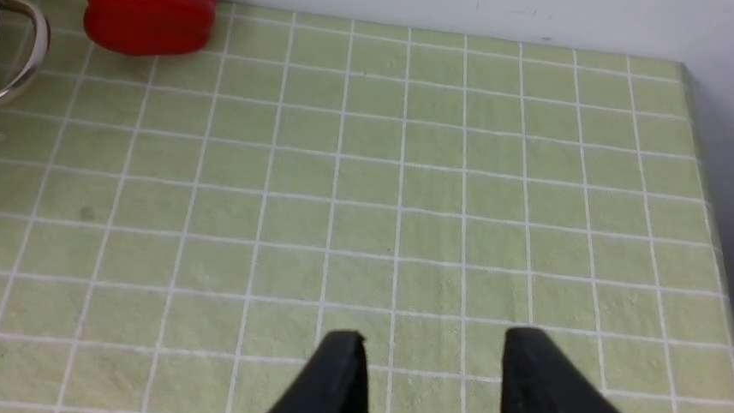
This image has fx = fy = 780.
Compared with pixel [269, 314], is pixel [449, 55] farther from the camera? Yep
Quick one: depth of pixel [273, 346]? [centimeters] 49.9
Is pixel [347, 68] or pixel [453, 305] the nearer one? pixel [453, 305]
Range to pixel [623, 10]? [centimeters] 61.1
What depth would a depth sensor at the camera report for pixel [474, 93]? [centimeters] 61.6
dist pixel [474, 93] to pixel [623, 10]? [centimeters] 13.7
